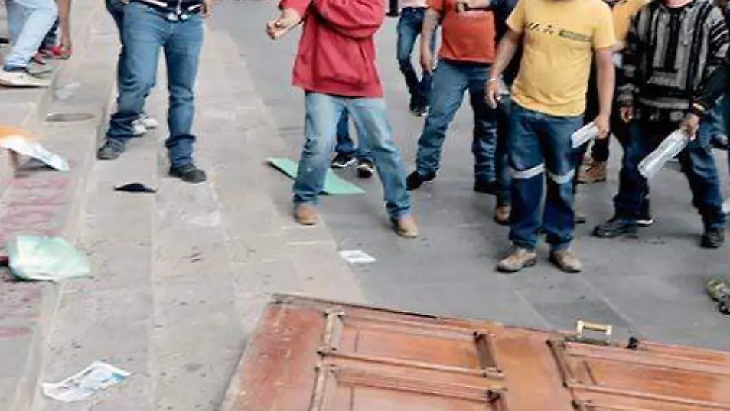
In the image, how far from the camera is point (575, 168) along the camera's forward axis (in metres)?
8.13

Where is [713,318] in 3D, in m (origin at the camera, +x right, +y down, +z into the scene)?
(1.76, 0.57, 7.23)

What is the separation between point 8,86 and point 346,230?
97.9 inches

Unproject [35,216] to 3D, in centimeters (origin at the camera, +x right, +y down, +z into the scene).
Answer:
(-155, 5, 690)

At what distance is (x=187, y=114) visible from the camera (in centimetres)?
910

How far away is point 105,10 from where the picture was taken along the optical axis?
19.1 m

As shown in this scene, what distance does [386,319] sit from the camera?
594 centimetres

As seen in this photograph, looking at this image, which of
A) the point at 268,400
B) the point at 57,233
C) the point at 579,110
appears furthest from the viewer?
the point at 579,110

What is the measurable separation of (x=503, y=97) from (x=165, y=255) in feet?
8.89

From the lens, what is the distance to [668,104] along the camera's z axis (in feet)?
28.6

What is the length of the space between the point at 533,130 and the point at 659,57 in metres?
1.25

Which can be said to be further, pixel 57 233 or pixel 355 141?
pixel 355 141

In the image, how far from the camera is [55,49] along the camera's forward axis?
37.4 ft

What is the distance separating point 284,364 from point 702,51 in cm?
440

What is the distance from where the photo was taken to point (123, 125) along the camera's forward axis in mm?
9320

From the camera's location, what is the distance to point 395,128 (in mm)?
12526

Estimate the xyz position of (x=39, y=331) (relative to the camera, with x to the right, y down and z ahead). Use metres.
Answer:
(-1.16, 0.45, 5.21)

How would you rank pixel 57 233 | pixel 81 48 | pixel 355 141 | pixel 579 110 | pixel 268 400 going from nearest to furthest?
pixel 268 400 < pixel 57 233 < pixel 579 110 < pixel 355 141 < pixel 81 48

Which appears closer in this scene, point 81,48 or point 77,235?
point 77,235

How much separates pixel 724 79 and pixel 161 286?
10.7ft

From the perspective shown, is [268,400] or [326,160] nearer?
[268,400]

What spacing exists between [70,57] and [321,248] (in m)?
4.67

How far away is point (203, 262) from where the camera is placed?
23.8ft
